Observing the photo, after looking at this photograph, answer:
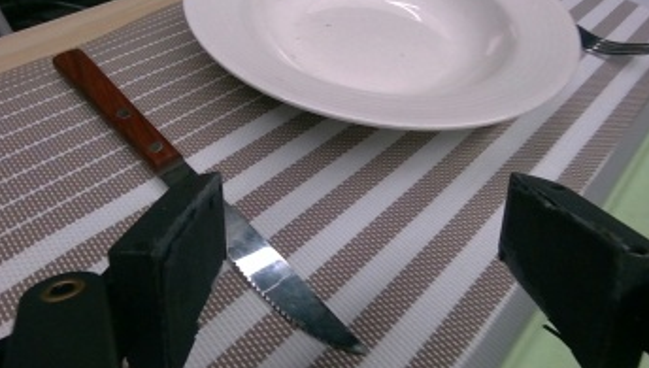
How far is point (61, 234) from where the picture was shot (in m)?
0.16

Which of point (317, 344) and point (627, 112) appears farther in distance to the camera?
point (627, 112)

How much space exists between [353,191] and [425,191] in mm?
33

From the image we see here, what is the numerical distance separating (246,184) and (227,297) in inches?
2.01

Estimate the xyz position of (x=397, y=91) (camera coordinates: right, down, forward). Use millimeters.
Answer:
(39, -49, 216)

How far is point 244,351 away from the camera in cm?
13.8

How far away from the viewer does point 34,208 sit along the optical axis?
0.16 m

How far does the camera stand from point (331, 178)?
185 mm

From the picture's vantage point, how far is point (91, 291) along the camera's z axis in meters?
0.06

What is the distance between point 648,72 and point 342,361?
0.27 m

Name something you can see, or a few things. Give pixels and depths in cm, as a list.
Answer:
- plate (382, 31): 25.0 cm
- knife (261, 261): 15.7 cm

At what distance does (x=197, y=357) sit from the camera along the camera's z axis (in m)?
0.14

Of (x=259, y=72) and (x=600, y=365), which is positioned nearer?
(x=600, y=365)

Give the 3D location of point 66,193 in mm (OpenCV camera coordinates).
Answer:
(-107, 4, 170)

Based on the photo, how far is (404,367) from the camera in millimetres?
139

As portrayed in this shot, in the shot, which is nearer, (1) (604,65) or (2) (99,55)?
(2) (99,55)

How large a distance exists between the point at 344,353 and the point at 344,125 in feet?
0.36

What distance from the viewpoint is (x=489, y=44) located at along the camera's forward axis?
0.765 ft
